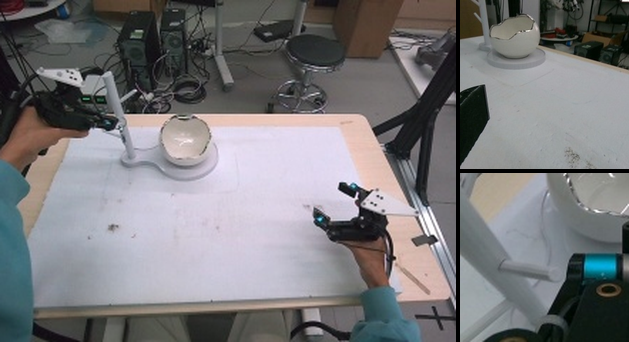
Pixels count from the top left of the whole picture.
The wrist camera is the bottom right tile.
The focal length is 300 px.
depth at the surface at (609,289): 7.4 centimetres
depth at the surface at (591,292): 7.3 centimetres
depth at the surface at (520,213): 36.5 centimetres
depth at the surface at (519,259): 33.5 centimetres
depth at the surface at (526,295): 23.5 centimetres
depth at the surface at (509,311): 31.0 centimetres
